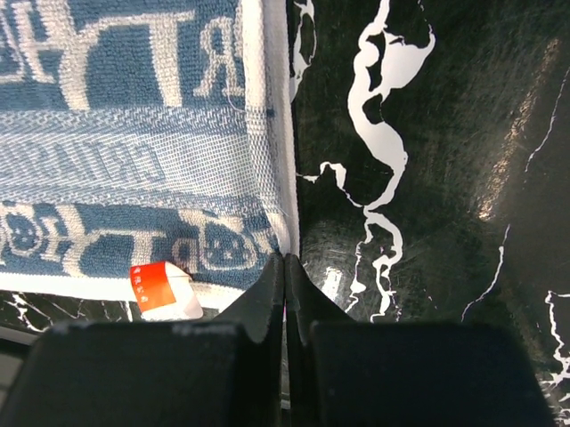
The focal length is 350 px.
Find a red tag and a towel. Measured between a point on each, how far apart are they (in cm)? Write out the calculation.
Red tag: pixel (149, 280), depth ≈ 16.2 cm
Towel: pixel (147, 128), depth ≈ 13.7 cm
Difference in the image plane ≈ 6.5 cm
Depth difference = 16.2 − 13.7 = 2.5 cm
Straight-line distance = √(difference in the image plane² + depth difference²) = √(6.5² + 2.5²) = 7.0 cm
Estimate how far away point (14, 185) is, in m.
0.165
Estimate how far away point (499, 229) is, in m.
0.136
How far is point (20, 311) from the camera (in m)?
0.234
